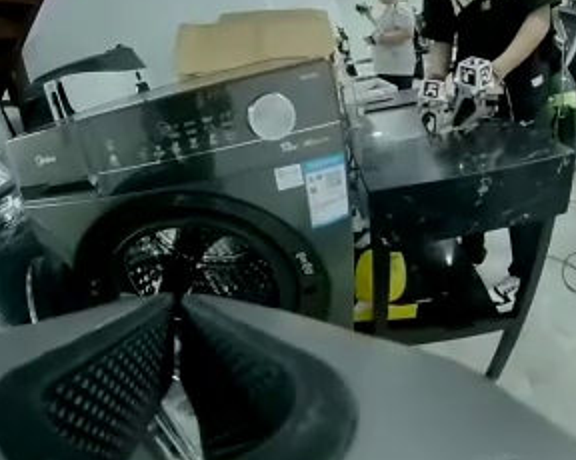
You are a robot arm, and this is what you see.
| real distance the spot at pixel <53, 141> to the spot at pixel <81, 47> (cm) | 150.8 |
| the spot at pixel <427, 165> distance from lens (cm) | 70.3 |
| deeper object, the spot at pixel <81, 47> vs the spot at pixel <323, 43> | spot at pixel <81, 47> |
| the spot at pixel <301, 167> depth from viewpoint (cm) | 44.9 |
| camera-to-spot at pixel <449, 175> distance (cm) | 64.2 |
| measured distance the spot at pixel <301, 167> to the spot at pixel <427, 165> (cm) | 39.7 |
